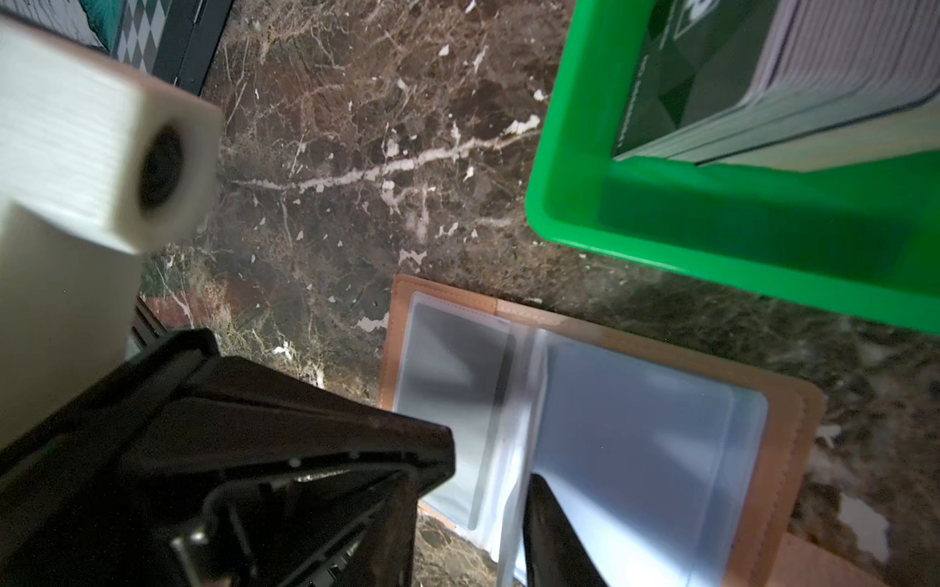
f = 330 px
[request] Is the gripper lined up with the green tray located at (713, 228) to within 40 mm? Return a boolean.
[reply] False
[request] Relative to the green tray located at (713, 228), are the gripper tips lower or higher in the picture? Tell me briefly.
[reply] The gripper tips are lower in the picture.
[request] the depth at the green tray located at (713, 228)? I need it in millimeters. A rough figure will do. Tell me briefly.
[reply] Estimated at 103 mm.
